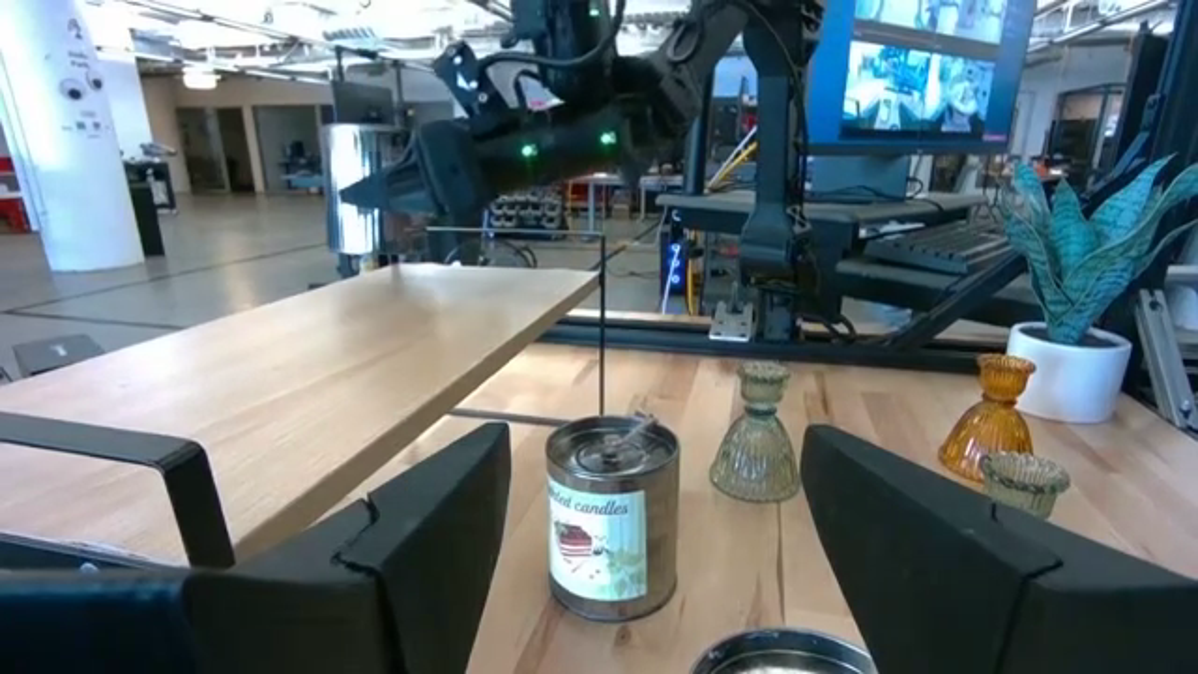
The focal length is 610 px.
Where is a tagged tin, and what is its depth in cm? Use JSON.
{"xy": [613, 474], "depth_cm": 29.9}
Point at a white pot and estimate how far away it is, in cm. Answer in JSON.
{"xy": [1075, 384], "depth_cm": 55.9}
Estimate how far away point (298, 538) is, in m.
0.065
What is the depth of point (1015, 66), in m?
1.113
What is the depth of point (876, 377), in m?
0.651
